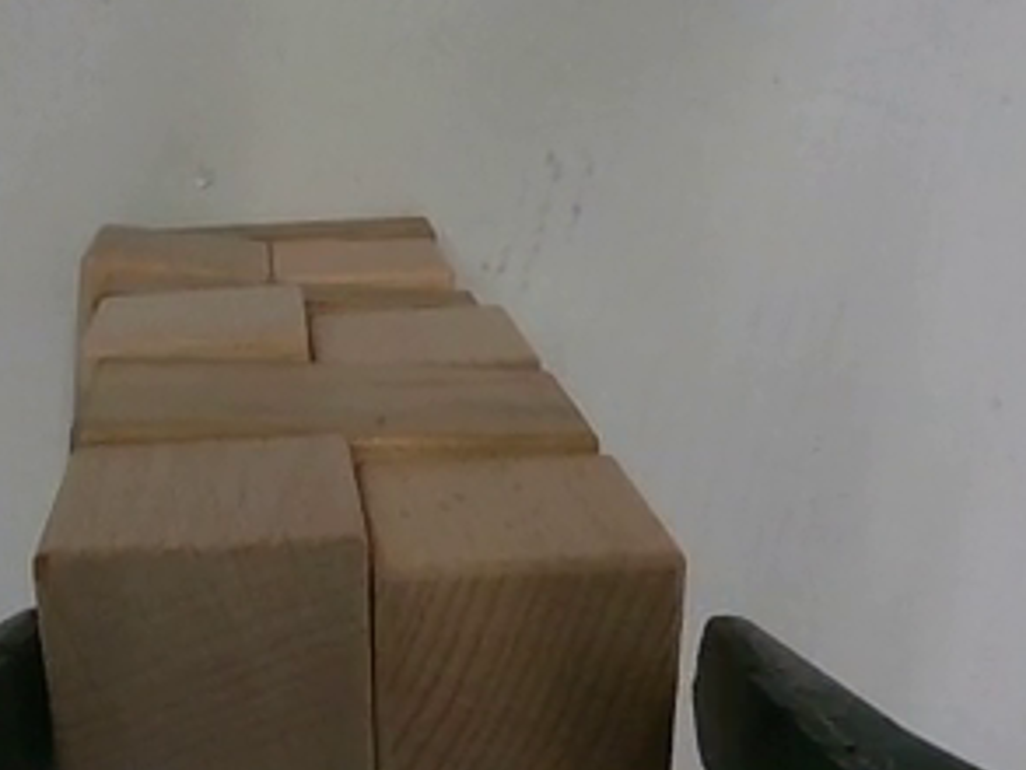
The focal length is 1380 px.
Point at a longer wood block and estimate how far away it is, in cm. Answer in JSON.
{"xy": [390, 411], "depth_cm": 15.7}
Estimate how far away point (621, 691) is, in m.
0.132
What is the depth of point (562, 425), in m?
0.154
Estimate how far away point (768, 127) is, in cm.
26.6
